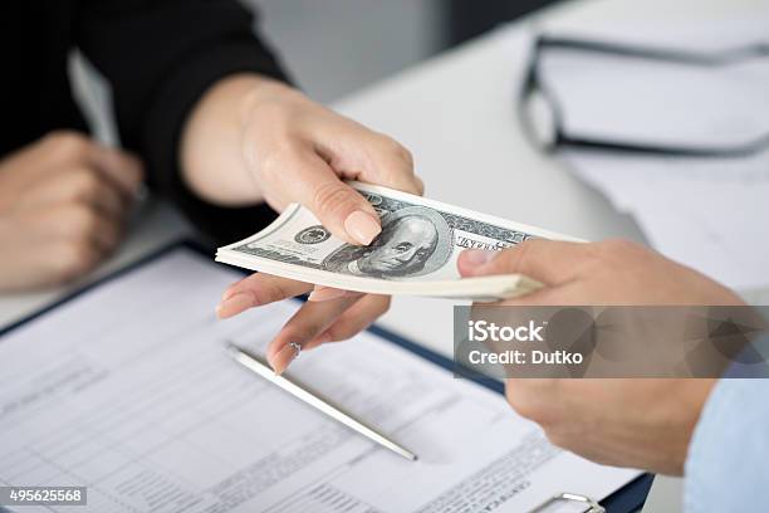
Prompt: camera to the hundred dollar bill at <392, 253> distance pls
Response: Approx. 57.6cm

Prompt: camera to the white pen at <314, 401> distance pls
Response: Approx. 60.4cm

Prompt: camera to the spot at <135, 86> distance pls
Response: Approx. 78.8cm

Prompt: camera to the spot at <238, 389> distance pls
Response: Approx. 62.0cm

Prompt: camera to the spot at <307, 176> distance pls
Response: Approx. 59.8cm

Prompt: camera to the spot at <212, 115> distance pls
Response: Approx. 74.3cm

